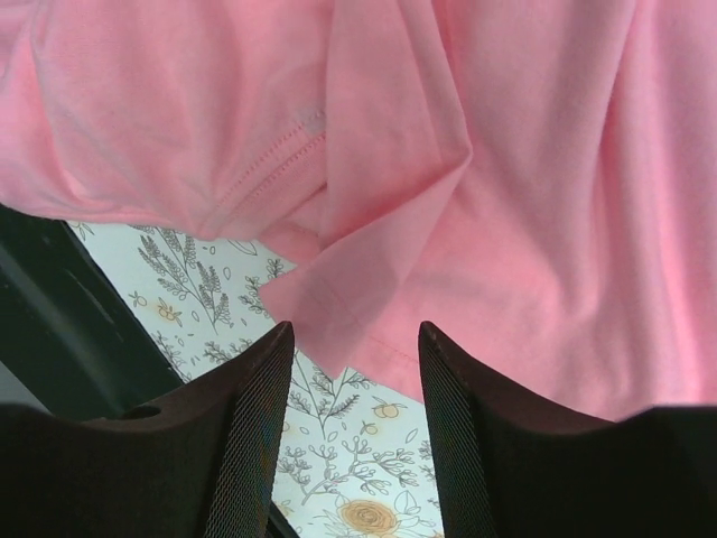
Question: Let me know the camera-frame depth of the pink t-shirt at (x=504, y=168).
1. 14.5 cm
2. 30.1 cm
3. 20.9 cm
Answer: 1.

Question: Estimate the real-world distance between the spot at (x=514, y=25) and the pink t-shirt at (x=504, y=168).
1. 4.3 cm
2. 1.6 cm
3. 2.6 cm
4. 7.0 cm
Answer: 1.

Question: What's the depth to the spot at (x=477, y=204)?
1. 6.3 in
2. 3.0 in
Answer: 1.

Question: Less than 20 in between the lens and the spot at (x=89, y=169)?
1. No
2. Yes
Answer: 2.

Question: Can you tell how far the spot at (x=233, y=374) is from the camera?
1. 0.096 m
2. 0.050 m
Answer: 1.

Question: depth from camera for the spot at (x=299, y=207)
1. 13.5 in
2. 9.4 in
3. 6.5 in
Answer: 3.

